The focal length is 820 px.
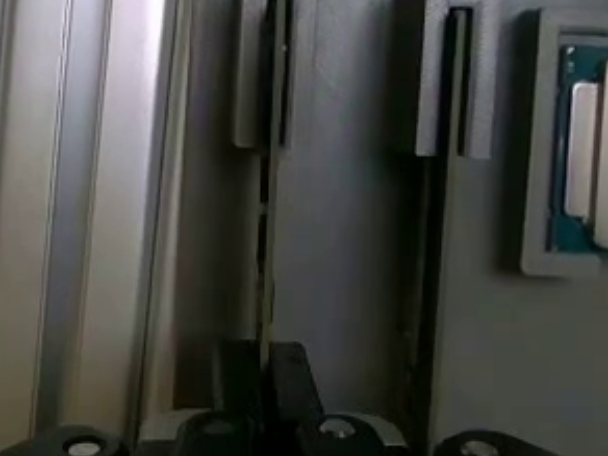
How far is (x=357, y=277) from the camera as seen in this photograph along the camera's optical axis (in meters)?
0.193

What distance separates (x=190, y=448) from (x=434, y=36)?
0.095 meters

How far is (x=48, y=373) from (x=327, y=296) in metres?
0.068

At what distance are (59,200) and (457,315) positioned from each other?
0.314 ft

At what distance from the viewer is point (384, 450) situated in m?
0.113

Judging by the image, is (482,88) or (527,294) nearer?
(482,88)

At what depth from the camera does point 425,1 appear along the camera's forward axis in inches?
6.34

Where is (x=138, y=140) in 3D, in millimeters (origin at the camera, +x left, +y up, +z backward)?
(38, 20, -187)

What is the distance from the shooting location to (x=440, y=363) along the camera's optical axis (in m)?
0.183

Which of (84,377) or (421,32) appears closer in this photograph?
(421,32)

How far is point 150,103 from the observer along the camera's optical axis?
186 millimetres

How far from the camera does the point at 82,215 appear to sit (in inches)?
7.45

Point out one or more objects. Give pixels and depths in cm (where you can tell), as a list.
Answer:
- grey holder (361,40): 18.4 cm
- ram (265,225)

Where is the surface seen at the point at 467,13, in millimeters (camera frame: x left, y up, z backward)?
(-32, 42, -163)

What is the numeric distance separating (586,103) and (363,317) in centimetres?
6.7

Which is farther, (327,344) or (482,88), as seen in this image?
(327,344)

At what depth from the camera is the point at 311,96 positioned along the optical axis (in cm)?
18.5

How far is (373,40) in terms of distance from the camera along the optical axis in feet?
0.606
